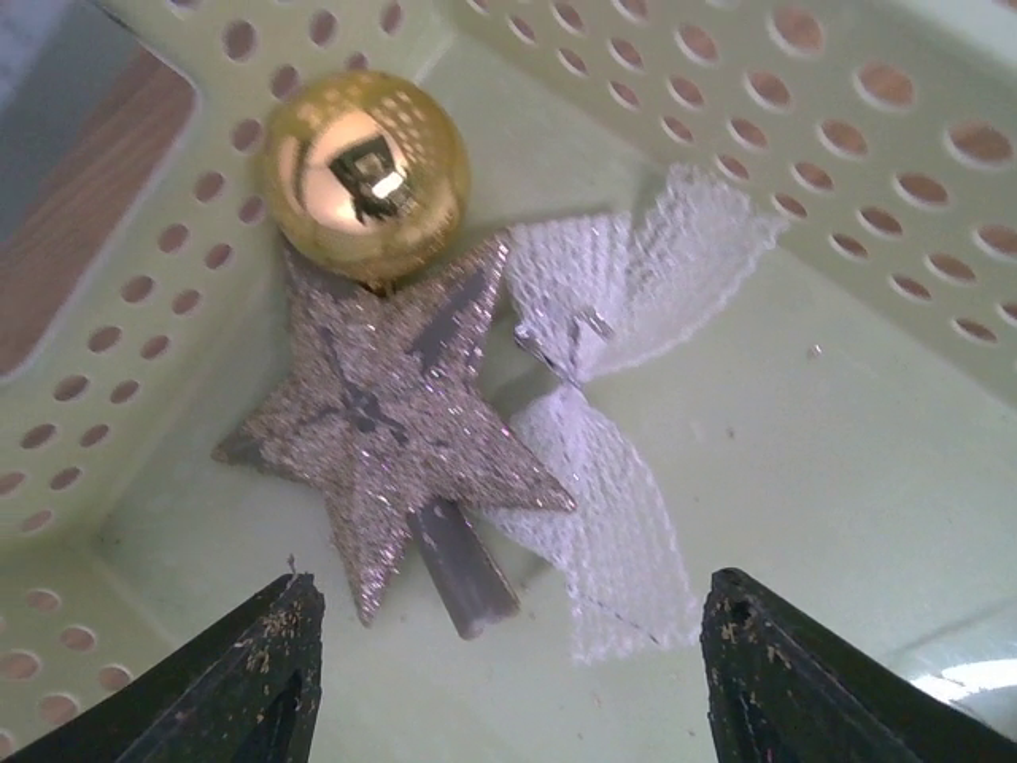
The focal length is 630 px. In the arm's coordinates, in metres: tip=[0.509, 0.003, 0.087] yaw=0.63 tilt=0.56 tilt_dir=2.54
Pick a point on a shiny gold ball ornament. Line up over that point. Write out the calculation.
Shiny gold ball ornament: pixel (366, 166)
Where the gripper would land: (561, 542)
Error right in the picture: about -0.039 m
Error up in the picture: about 0.088 m
Picture right, in the arm's axes = (cos(yaw), sin(yaw)) = (cos(0.63), sin(0.63)) = (0.808, 0.589)
Picture up, in the arm's axes = (-sin(yaw), cos(yaw)) = (-0.589, 0.808)
Move = error right * picture right + error up * picture up = -0.039 * (0.808, 0.589) + 0.088 * (-0.589, 0.808) = (-0.083, 0.048) m
New position = tip + move = (0.509, 0.003) + (-0.083, 0.048) = (0.426, 0.051) m
Distance to move = sqrt((-0.083)^2 + 0.048^2) = 0.096 m
Lined up to begin with (within 0.02 m)? 0.096 >= 0.02, so no
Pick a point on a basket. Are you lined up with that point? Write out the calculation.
Basket: pixel (828, 437)
Where the gripper would land: (561, 542)
Error right in the picture: about 0.065 m
Error up in the picture: about 0.026 m
Picture right, in the arm's axes = (cos(yaw), sin(yaw)) = (cos(0.63), sin(0.63)) = (0.808, 0.589)
Picture up, in the arm's axes = (-sin(yaw), cos(yaw)) = (-0.589, 0.808)
Move = error right * picture right + error up * picture up = 0.065 * (0.808, 0.589) + 0.026 * (-0.589, 0.808) = (0.037, 0.059) m
New position = tip + move = (0.509, 0.003) + (0.037, 0.059) = (0.546, 0.062) m
Distance to move = sqrt(0.037^2 + 0.059^2) = 0.070 m
Lined up (within 0.02 m)? 0.070 >= 0.02, so no
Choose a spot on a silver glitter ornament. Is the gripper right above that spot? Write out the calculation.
Silver glitter ornament: pixel (378, 420)
Where the gripper would land: (561, 542)
Error right in the picture: about -0.043 m
Error up in the picture: about 0.031 m
Picture right, in the arm's axes = (cos(yaw), sin(yaw)) = (cos(0.63), sin(0.63)) = (0.808, 0.589)
Picture up, in the arm's axes = (-sin(yaw), cos(yaw)) = (-0.589, 0.808)
Move = error right * picture right + error up * picture up = -0.043 * (0.808, 0.589) + 0.031 * (-0.589, 0.808) = (-0.053, 0.000) m
New position = tip + move = (0.509, 0.003) + (-0.053, 0.000) = (0.456, 0.003) m
Distance to move = sqrt((-0.053)^2 + 0.000^2) = 0.053 m
Lined up (within 0.02 m)? 0.053 >= 0.02, so no
